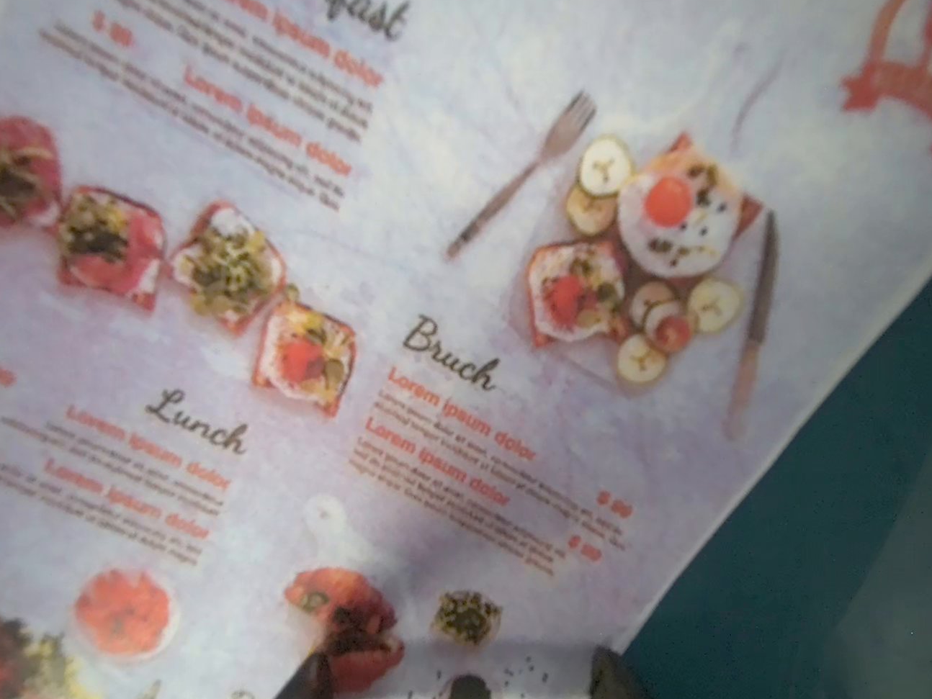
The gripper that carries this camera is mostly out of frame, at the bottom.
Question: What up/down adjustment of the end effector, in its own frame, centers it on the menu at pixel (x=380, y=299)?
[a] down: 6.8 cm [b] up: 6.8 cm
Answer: [b]

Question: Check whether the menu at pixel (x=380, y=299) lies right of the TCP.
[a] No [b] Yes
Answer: [a]

